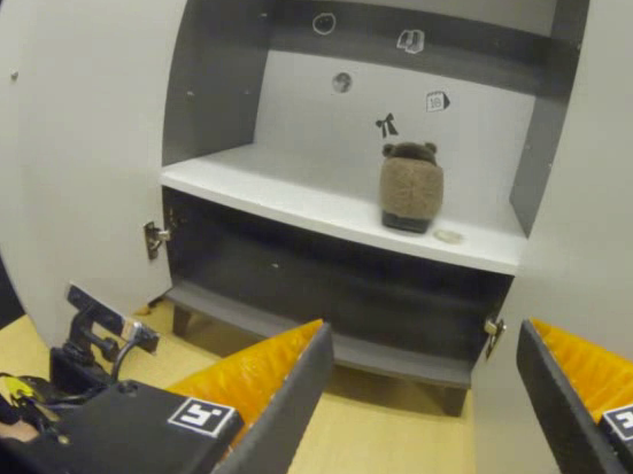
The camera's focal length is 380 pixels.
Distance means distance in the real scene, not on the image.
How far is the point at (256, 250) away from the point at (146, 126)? 0.35m.
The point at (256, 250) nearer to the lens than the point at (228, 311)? No.
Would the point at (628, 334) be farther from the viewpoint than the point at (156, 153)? No.
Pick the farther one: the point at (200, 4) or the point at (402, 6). The point at (402, 6).
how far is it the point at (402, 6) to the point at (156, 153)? 0.49m.
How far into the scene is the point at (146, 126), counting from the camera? 0.43m.
